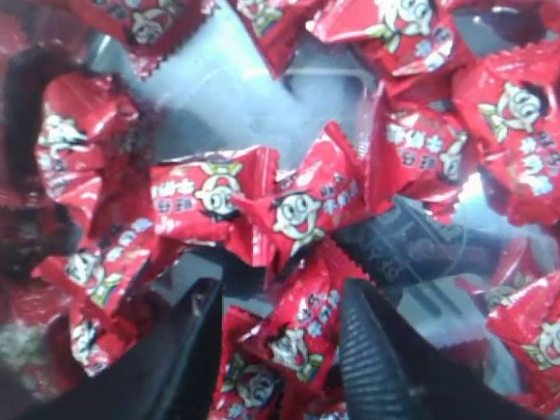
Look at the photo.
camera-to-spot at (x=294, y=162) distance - 5.2 in
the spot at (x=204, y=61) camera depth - 5.0 in
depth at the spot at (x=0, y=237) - 4.9 in
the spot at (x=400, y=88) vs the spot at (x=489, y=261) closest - the spot at (x=400, y=88)
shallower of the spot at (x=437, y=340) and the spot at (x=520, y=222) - the spot at (x=520, y=222)
